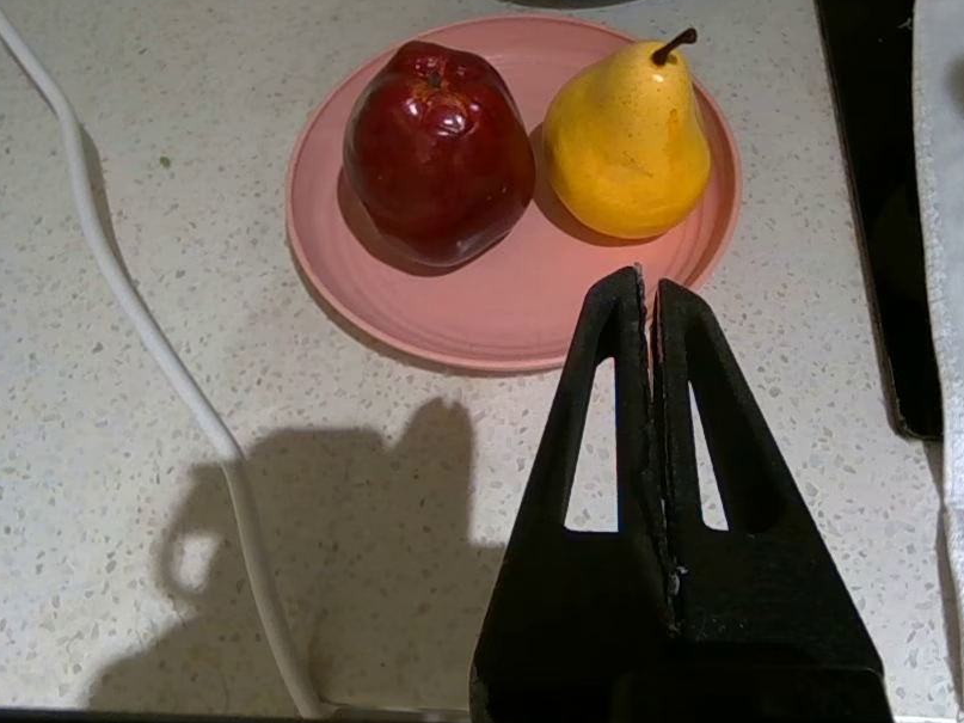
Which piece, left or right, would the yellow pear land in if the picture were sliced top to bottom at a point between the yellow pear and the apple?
Right.
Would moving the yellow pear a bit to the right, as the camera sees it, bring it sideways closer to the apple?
No.
